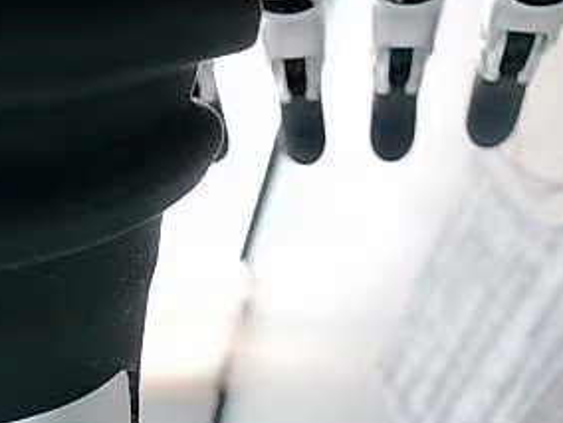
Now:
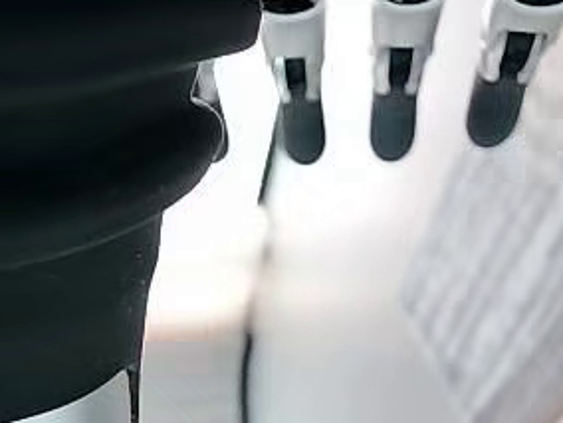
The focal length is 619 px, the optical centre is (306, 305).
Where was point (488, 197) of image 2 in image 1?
[470, 273]
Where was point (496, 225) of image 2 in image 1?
[477, 301]
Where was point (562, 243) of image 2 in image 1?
[542, 325]
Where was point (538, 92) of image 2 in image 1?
[521, 174]
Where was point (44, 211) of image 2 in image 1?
on the gripper
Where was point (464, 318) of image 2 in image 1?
[442, 394]
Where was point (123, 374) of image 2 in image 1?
on the gripper
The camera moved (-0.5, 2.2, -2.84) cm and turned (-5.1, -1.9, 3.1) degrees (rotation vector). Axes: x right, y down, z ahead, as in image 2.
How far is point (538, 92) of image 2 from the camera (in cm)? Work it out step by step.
In image 1: (521, 174)
Lens distortion: small
Corrected for the turn = (521, 174) rotated by (5.1, 1.9, -3.1) degrees = (541, 101)
Shift in y = 101 − 92 = 9 px, too small to triangulate
Estimated depth ≈ 100.9 cm
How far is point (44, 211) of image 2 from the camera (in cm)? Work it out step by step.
In image 1: it moves with the camera, so can't triangulate
Estimated depth ≈ 5.2 cm
